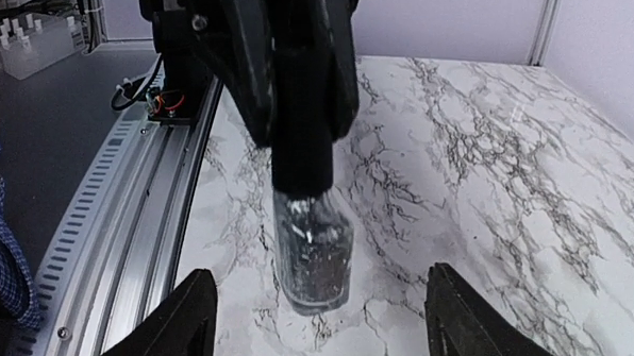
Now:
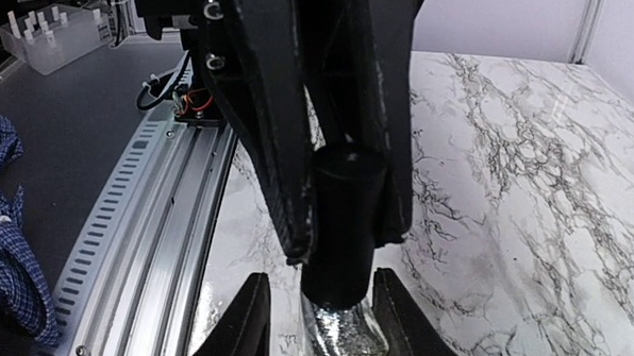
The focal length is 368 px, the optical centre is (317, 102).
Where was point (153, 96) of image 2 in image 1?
[127, 98]
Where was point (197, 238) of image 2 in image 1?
[172, 226]
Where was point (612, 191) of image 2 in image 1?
[568, 177]
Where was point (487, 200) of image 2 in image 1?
[446, 186]
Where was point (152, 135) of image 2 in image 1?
[127, 133]
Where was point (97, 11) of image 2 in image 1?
[71, 18]
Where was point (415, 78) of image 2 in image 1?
[376, 79]
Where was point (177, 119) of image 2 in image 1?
[150, 118]
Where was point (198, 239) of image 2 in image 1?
[173, 227]
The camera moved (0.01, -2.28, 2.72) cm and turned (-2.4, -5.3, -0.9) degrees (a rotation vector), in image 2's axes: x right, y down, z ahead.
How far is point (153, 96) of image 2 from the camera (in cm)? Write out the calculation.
Match in image 1: (127, 98)
Lens distortion: too large to triangulate
Estimated depth ≈ 49.7 cm
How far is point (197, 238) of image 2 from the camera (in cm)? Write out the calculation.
Match in image 1: (172, 226)
Lens distortion: too large to triangulate
Estimated depth ≈ 30.2 cm
